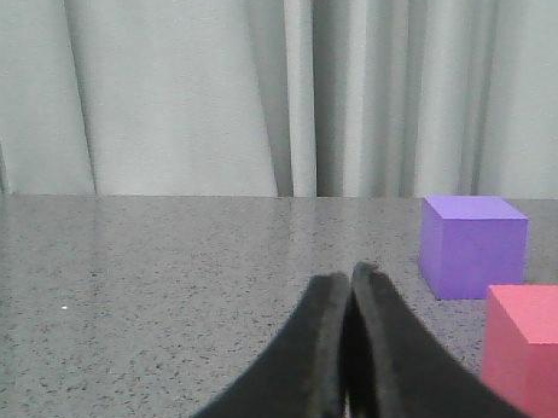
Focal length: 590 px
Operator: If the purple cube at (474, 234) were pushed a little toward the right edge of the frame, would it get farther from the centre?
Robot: yes
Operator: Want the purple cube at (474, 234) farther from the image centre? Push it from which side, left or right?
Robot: left
